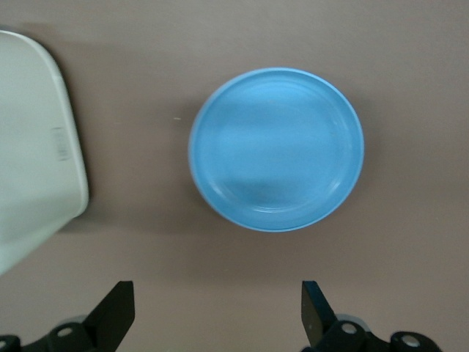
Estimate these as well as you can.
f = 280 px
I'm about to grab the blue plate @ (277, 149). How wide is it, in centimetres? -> Around 20.1 centimetres across.
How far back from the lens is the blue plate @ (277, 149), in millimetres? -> About 346 millimetres from the camera.
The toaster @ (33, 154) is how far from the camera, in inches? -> Around 11.1 inches.
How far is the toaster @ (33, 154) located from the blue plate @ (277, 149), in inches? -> roughly 10.3 inches
